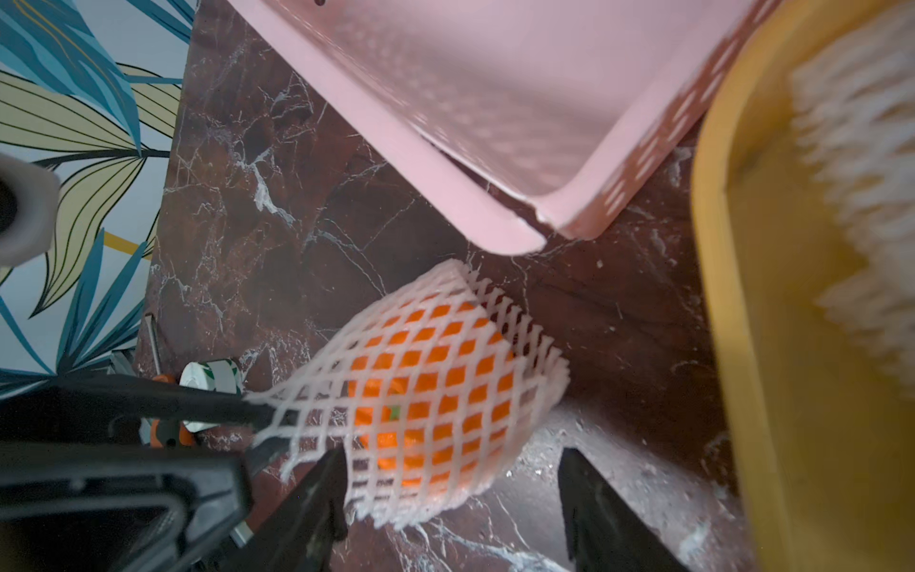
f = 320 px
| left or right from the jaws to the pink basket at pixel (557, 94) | right |
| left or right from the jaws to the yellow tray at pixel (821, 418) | right |
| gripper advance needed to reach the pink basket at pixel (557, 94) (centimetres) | 11.2 |
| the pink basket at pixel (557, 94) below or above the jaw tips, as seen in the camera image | above |
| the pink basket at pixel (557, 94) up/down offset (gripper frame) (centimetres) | up 9.4 |
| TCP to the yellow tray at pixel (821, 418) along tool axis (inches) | 0.5 |
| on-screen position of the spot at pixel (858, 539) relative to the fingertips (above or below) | below |
